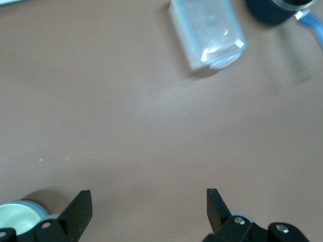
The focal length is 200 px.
[request] Where does the blue bowl at (x=31, y=205) sit laterally compared with the fingertips?
[reply] About 259 mm to the left, I think.
[request] which way in the cam pic up or down so the jaws face the blue bowl at (x=31, y=205)
[reply] Down in the wrist-cam view.
[request] How much further along its pointing direction must the tool tip go to reach the level of the blue bowl at (x=31, y=205)?
[reply] Around 225 mm to go.
